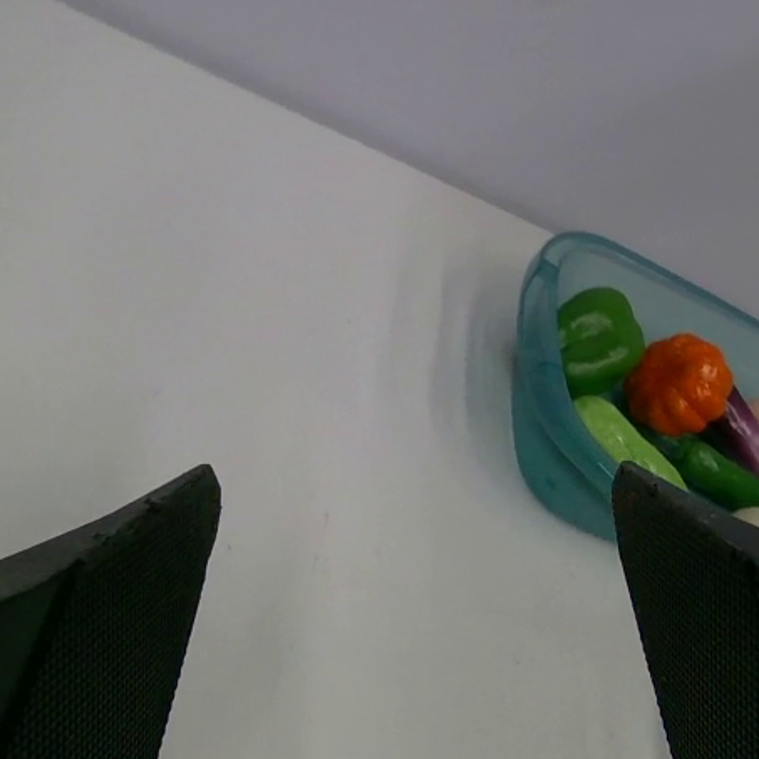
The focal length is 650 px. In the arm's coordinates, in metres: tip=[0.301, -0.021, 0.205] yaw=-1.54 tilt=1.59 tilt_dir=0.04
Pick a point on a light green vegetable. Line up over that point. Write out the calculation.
Light green vegetable: at (607, 424)
Spot straight below the gripper: (234, 685)
Gap right in the picture: about 0.206 m
Gap up in the picture: about 0.180 m
Picture right, in the arm's axes = (cos(yaw), sin(yaw)) = (cos(-1.54), sin(-1.54)) = (0.031, -1.000)
Picture up, in the arm's axes = (-sin(yaw), cos(yaw)) = (1.000, 0.031)
Move = gap right * picture right + gap up * picture up = 0.206 * (0.031, -1.000) + 0.180 * (1.000, 0.031) = (0.186, -0.200) m
New position = tip + move = (0.301, -0.021) + (0.186, -0.200) = (0.487, -0.221) m
Distance to move = sqrt(0.186^2 + (-0.200)^2) = 0.273 m
Lined up before moving (within 0.02 m)? 0.273 >= 0.02, so no
